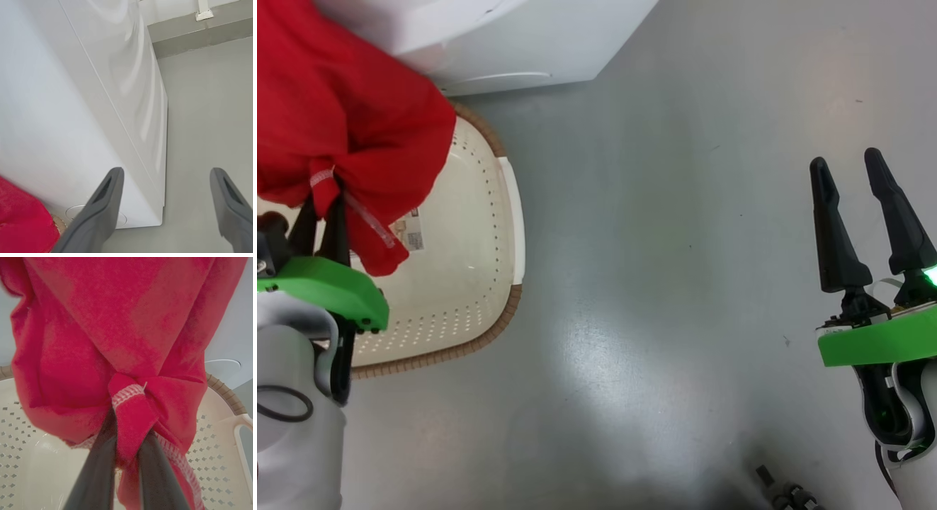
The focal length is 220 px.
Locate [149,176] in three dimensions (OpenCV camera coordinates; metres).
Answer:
(0.037, 0.084, 0.354)

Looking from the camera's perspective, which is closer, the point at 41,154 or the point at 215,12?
the point at 41,154

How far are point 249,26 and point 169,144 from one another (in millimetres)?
618

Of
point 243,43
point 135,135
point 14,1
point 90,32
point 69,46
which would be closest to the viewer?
point 14,1

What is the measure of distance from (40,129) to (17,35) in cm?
9.6

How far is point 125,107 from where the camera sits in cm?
30.7

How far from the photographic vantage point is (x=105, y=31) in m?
0.290

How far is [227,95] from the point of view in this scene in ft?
2.061

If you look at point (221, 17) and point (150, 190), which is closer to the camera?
point (150, 190)

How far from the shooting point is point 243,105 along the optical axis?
573 mm

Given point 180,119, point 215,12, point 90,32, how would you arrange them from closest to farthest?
point 90,32
point 180,119
point 215,12

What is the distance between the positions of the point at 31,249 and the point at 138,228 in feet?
0.628

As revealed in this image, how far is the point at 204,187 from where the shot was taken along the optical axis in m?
0.431

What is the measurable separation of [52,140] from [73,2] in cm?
13.7

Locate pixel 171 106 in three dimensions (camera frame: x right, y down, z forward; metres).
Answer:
(0.138, -0.061, 0.681)

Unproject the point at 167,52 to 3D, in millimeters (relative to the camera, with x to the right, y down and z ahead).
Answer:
(174, -309, 953)

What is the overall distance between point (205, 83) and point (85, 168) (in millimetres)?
565

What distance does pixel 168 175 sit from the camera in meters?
0.491

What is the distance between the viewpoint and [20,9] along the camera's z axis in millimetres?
169

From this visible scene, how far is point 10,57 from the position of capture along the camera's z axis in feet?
0.639

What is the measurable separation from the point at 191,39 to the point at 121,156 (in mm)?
793

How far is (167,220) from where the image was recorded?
40.9 centimetres
